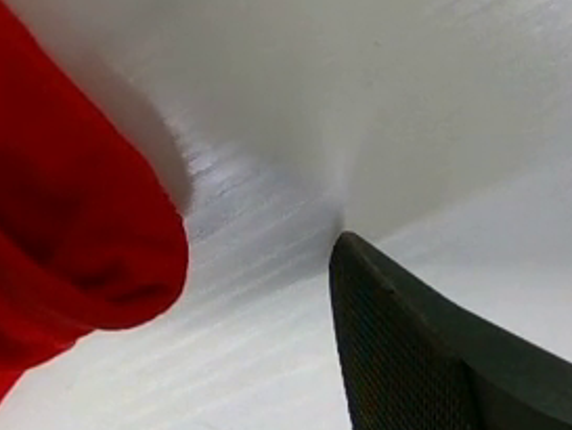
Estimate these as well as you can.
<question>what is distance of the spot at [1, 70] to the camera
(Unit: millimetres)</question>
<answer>I'd say 124 mm.</answer>
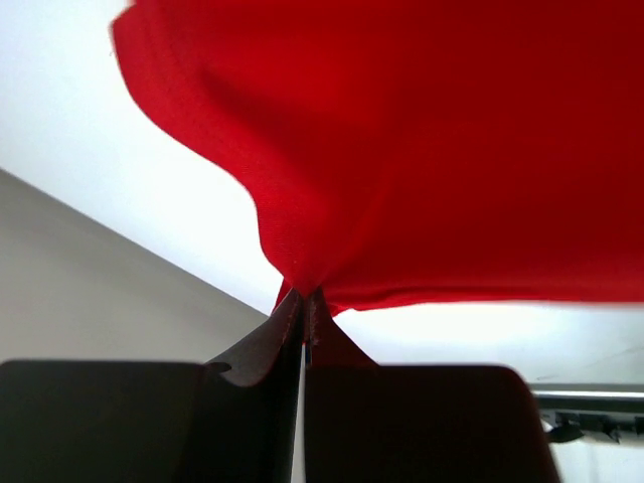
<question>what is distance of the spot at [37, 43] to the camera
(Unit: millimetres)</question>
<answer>I'd say 149 mm.</answer>
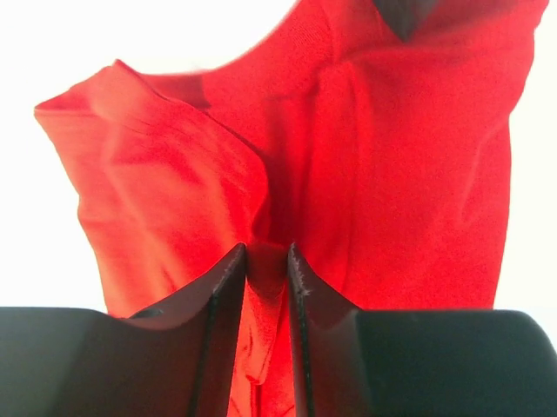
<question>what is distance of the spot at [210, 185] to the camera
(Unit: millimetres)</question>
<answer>I'd say 182 mm.</answer>
